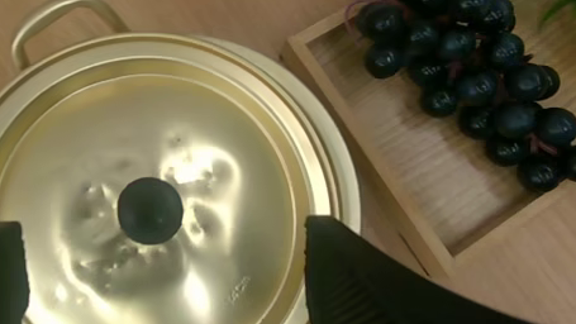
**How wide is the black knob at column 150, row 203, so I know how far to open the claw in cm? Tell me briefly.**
2.5 centimetres or so.

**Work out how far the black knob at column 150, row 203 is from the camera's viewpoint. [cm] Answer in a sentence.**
The black knob at column 150, row 203 sits about 18.9 centimetres away.

